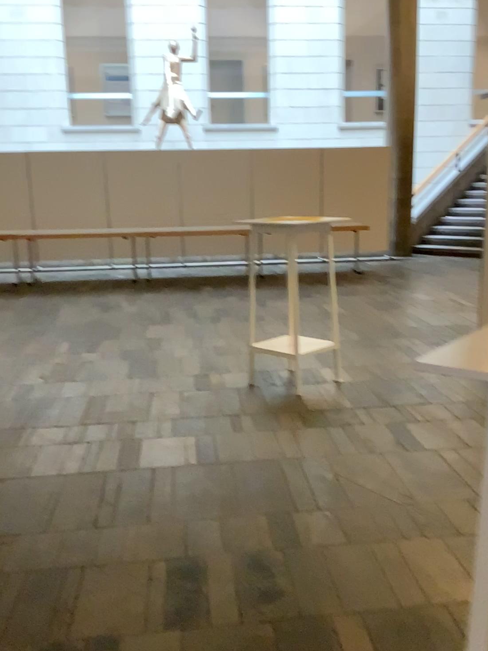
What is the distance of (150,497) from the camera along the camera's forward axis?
11.0ft

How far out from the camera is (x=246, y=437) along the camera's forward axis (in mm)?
4107

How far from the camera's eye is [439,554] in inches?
109

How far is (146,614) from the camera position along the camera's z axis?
2.46 meters

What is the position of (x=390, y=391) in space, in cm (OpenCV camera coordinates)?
(100, 45, 485)

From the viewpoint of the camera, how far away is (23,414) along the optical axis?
4.60m

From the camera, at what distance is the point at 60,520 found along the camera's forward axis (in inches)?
124

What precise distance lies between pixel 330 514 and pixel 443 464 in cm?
83

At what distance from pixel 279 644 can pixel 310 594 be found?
300 mm

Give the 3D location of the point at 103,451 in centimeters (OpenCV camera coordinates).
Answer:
(-78, 70, 396)

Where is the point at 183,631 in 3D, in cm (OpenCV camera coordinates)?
(-20, 102, 236)

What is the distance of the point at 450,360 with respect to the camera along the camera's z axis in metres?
1.13

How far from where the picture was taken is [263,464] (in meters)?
3.71

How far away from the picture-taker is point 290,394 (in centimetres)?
479
